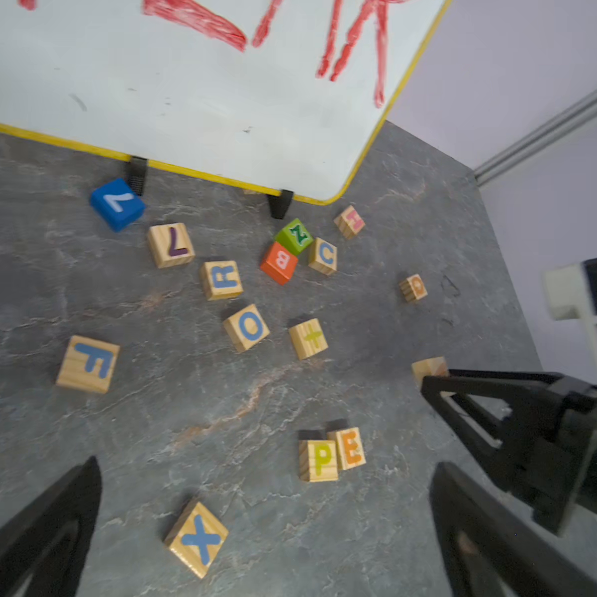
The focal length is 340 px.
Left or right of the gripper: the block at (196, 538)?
left

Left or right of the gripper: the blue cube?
left

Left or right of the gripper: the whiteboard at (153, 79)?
left

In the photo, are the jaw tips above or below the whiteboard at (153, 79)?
below

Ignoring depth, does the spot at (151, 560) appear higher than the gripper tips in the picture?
no

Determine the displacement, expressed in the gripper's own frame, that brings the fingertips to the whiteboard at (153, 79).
left 7.6 cm; up 10.9 cm; forward 23.1 cm

